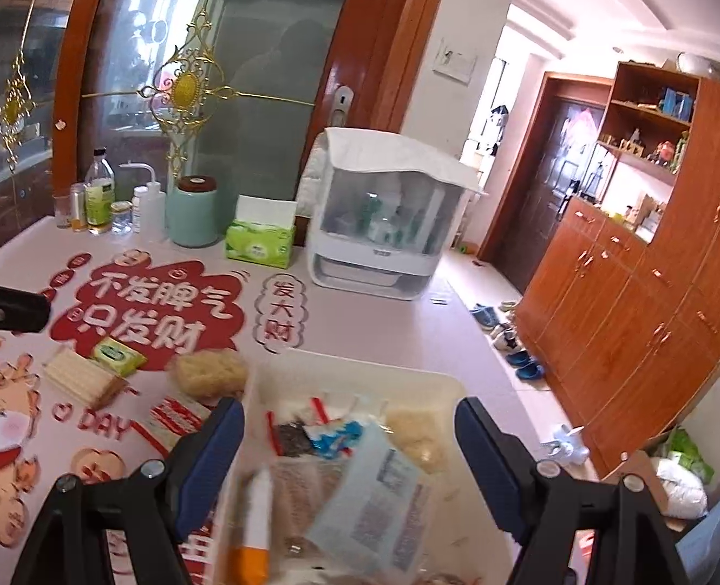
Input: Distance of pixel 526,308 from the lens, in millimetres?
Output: Estimated at 2087 millimetres.
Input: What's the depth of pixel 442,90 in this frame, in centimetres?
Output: Roughly 60 centimetres from the viewpoint.
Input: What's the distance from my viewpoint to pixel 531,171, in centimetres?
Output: Maybe 279 centimetres.
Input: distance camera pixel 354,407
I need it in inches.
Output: Around 15 inches.
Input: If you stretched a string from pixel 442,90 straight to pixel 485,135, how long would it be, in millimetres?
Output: It comes to 2779 millimetres.
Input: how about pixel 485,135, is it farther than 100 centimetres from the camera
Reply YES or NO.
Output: YES
